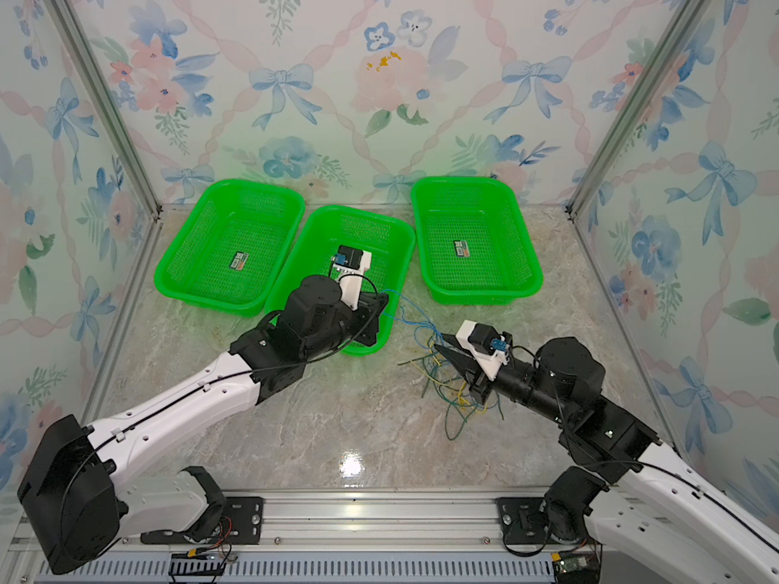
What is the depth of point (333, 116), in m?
1.061
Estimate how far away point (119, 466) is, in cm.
41.8
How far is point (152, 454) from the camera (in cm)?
44.8
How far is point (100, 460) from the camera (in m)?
0.419
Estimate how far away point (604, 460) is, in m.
0.533
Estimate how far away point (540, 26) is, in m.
0.894
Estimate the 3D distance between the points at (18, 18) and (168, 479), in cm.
79.4
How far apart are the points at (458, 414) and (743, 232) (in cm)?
58.9
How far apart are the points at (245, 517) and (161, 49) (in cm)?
92.0
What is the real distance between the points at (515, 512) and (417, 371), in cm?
29.6
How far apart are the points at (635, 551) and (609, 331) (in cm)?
51.7
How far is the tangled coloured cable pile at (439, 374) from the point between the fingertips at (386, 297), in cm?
27.6
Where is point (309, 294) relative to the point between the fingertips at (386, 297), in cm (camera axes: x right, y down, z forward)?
-11.8, -2.3, -18.6
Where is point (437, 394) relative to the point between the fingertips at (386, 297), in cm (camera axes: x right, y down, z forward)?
11.6, 20.6, 12.7
